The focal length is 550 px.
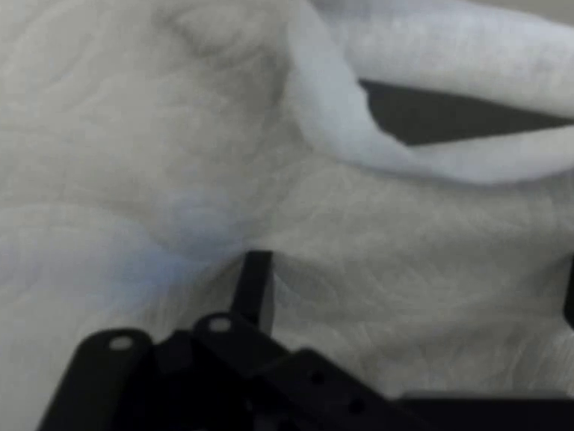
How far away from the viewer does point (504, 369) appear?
16.0 centimetres

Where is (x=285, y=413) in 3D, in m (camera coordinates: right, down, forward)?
(0.000, 0.032, 0.088)

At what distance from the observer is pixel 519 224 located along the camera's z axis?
0.141 metres

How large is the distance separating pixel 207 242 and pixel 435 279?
64 mm

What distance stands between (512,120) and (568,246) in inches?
1.47

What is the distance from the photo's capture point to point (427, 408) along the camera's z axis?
0.307 feet

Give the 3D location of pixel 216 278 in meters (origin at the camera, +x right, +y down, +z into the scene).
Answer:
(-0.020, 0.018, 0.157)

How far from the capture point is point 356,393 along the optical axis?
8.8 centimetres

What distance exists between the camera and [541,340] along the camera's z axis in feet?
0.514

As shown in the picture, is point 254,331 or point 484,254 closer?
point 254,331

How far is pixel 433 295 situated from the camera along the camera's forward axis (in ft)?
0.498

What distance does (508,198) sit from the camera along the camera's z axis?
0.452 feet

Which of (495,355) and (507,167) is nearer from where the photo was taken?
(507,167)

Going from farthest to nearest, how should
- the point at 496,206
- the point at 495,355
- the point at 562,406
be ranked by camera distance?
the point at 495,355 > the point at 496,206 > the point at 562,406

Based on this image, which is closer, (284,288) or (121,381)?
(121,381)

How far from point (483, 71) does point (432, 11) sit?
1.9 centimetres

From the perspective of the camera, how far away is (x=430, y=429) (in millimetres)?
77

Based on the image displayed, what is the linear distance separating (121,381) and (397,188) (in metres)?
0.080

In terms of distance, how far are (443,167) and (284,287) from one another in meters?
0.055

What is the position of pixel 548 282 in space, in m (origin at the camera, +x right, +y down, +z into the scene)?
(0.073, 0.019, 0.150)

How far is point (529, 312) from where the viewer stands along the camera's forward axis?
154mm

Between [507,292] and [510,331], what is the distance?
0.044ft

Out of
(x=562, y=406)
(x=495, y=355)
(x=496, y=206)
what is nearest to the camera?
(x=562, y=406)
